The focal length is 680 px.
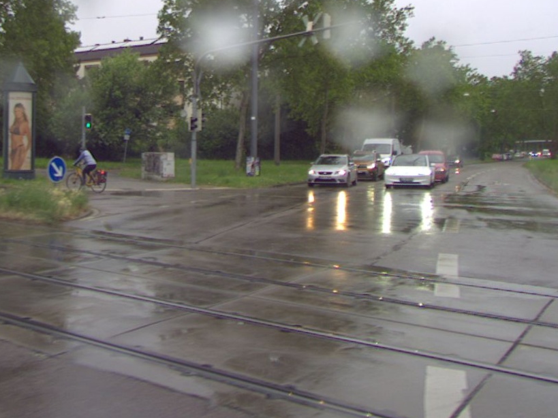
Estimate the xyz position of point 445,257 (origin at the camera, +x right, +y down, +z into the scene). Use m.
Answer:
(2.19, 0.62, 9.98)

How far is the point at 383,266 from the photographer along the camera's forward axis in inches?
364

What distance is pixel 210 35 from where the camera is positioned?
113ft

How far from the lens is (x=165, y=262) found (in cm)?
866

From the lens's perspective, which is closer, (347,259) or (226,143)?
(347,259)

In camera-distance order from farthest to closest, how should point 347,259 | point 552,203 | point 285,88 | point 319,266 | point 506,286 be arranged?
point 285,88 > point 552,203 > point 347,259 > point 319,266 > point 506,286

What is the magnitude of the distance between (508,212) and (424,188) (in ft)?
39.5

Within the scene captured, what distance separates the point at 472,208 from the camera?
1820 cm

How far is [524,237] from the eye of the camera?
480 inches

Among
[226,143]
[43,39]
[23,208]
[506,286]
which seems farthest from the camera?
[226,143]

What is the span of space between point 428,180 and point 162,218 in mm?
18508

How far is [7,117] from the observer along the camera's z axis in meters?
28.4

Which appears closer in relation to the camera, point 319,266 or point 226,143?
point 319,266

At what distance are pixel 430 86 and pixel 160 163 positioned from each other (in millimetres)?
33848

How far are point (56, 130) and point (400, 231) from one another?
147ft

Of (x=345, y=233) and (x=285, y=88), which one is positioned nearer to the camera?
(x=345, y=233)

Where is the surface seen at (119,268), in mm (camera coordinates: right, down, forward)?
(-1935, 713, 8113)

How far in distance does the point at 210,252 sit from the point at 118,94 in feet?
150

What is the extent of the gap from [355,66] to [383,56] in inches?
74.1

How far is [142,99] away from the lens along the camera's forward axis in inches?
2091

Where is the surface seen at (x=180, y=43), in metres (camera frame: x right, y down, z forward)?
(-5.65, -9.16, 38.29)

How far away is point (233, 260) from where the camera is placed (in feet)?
29.9

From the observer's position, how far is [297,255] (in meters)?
9.67
